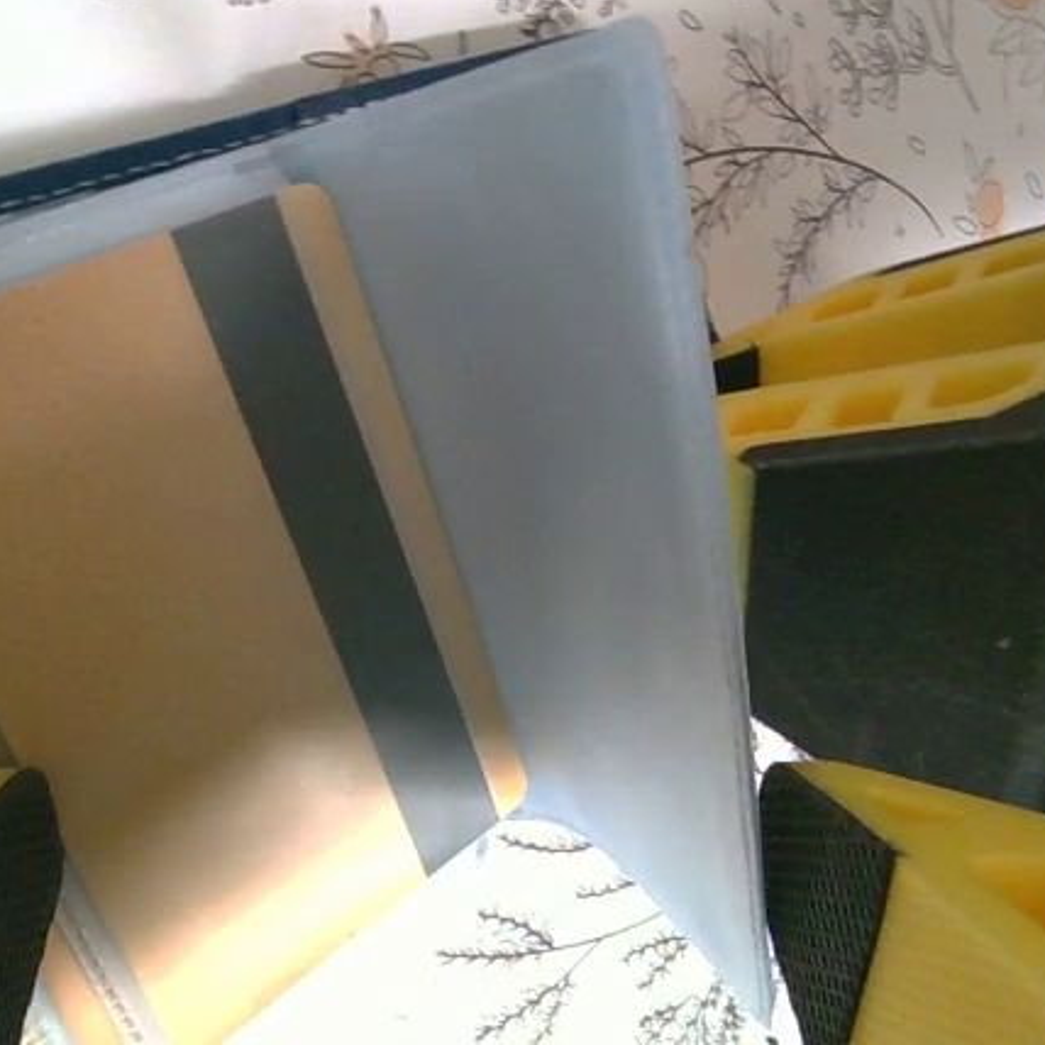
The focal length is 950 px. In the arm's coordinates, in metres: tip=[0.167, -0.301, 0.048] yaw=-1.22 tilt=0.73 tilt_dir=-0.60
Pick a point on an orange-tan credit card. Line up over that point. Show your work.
Orange-tan credit card: at (59, 609)
Going straight down, the gripper lands at: (286, 742)
Offset right in the image ≈ -0.026 m
Offset up in the image ≈ 0.020 m
Image right, in the arm's axes = (cos(yaw), sin(yaw)) = (cos(-1.22), sin(-1.22)) = (0.344, -0.939)
Image up, in the arm's axes = (-sin(yaw), cos(yaw)) = (0.939, 0.344)
Move = offset right · image right + offset up · image up = -0.026 · (0.344, -0.939) + 0.020 · (0.939, 0.344) = (0.010, 0.031) m
Goal = tip + move = (0.167, -0.301) + (0.010, 0.031) = (0.177, -0.270) m
Length of the move = √(0.010² + 0.031²) = 0.033 m
Lined up before the move (within 0.02 m)? 0.033 ≥ 0.02, so no
